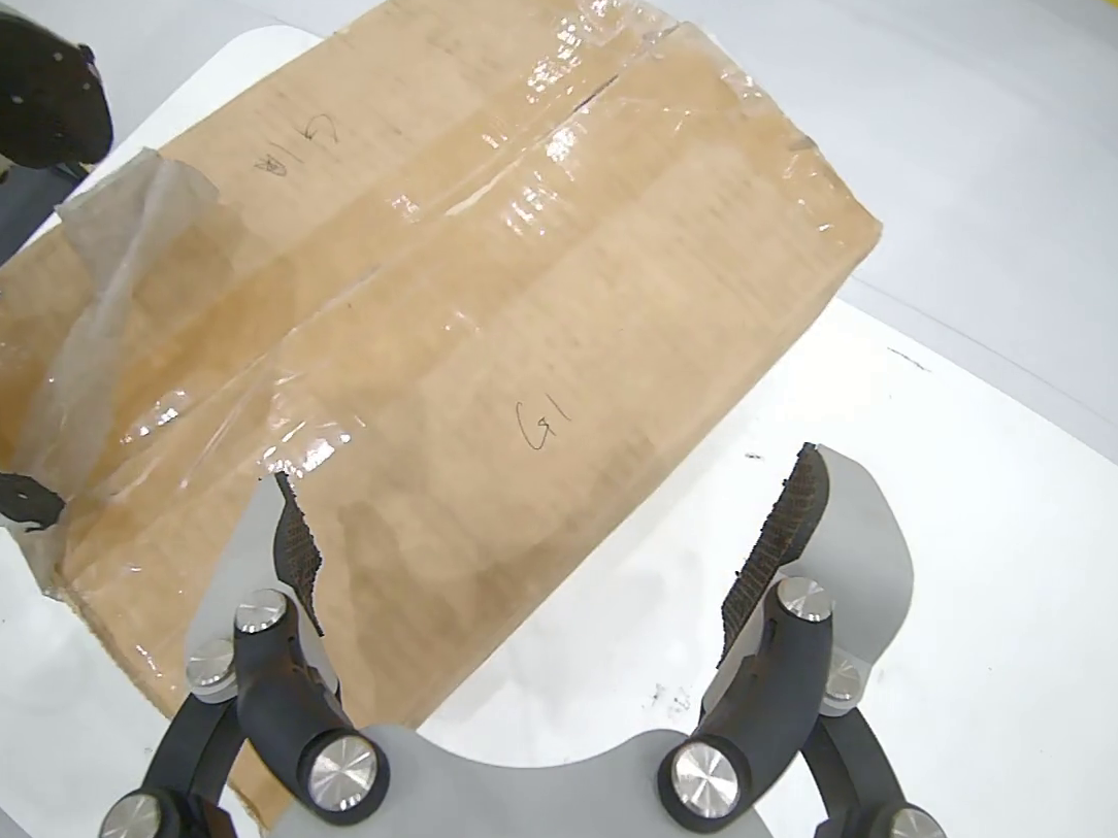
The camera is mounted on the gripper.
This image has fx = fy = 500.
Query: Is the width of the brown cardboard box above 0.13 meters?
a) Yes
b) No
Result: a)
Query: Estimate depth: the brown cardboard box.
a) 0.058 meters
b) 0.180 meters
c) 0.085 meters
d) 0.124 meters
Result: b)
